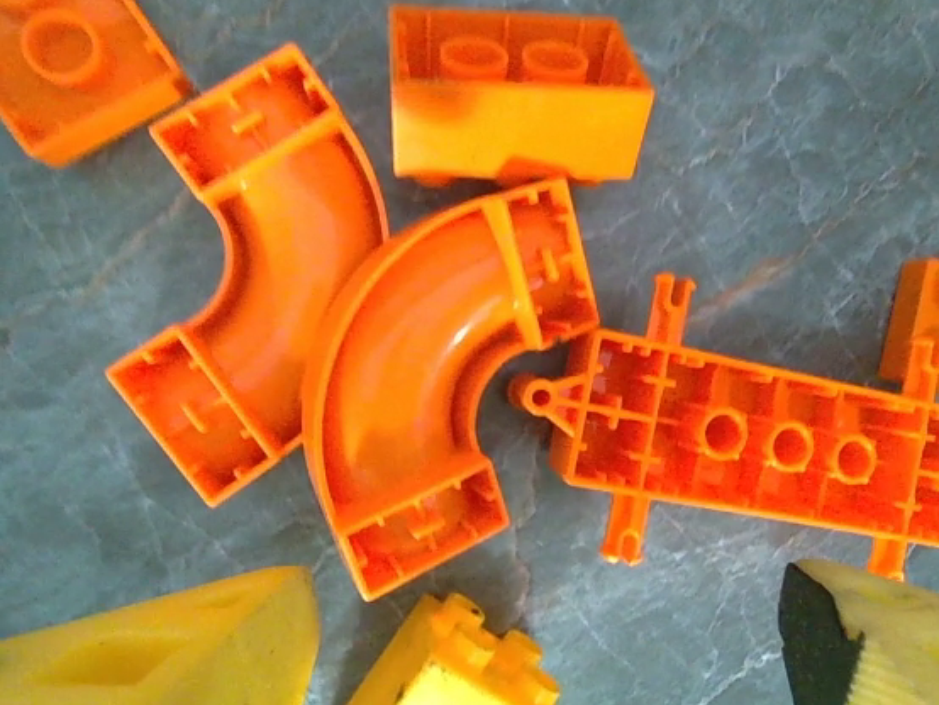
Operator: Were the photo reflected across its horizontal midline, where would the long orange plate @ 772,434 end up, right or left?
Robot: right
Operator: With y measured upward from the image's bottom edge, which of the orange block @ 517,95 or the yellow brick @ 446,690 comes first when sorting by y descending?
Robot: the orange block
